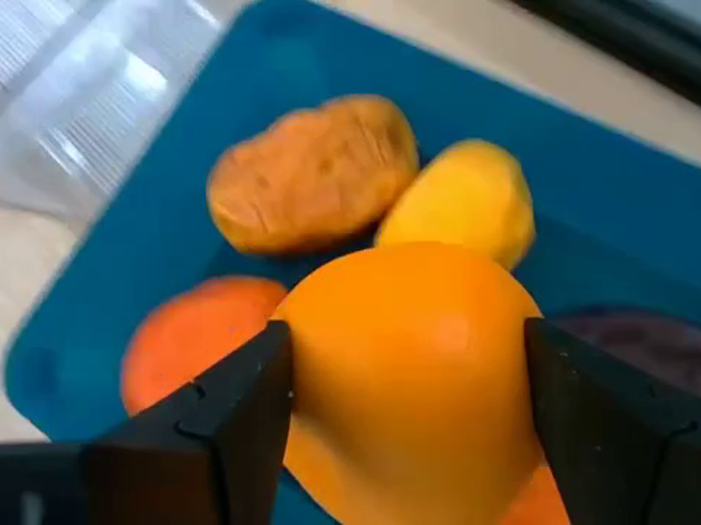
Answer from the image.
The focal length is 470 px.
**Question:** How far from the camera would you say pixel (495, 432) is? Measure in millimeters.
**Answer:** 91 mm

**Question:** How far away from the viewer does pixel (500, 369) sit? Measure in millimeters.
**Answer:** 91 mm

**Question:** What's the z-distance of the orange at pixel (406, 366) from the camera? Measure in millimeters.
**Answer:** 89 mm

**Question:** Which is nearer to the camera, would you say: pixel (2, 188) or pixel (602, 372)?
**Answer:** pixel (602, 372)

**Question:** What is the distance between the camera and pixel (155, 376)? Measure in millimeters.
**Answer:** 164 mm

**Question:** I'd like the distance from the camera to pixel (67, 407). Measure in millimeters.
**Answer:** 219 mm

